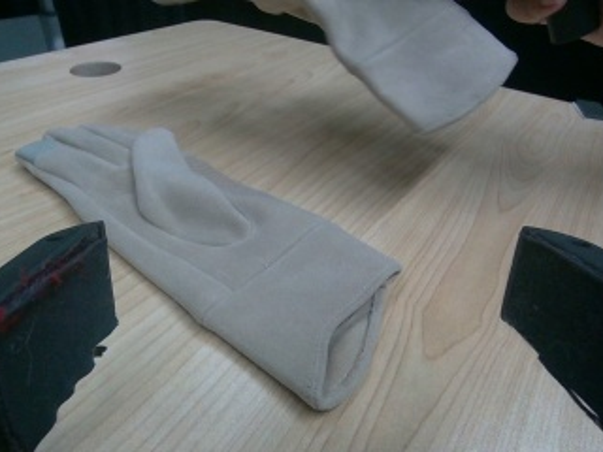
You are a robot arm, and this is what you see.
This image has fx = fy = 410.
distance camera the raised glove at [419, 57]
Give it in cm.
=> Somewhere near 24.6 centimeters.
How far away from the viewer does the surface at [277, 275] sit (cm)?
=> Roughly 19.3 centimeters from the viewpoint.
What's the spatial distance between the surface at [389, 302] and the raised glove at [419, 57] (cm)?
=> Approximately 14.9 centimeters.
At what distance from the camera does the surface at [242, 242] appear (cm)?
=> Its depth is about 21.0 centimeters.
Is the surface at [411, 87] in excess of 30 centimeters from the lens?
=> nope
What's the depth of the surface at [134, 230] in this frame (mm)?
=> Maybe 209 millimeters.
